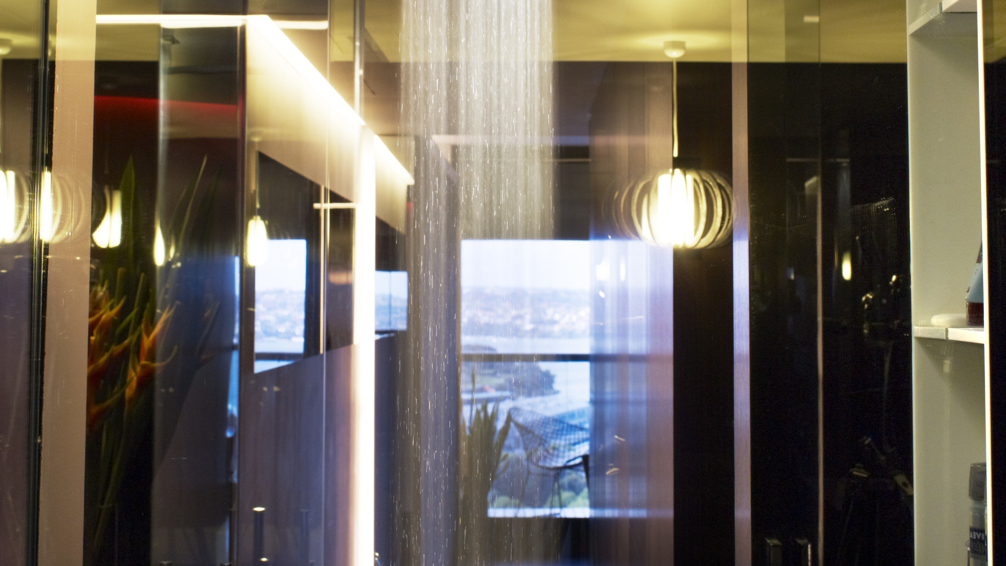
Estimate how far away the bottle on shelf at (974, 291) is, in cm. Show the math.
Edges: (981, 244), (981, 327)
True size ≈ 12.6 cm
Apparent size = 327 - 244 = 83 px
Focal length ≈ 1240 px
Depth = focal length · true size / apparent size = 1240 · 12.6 / 83 = 188.2 cm
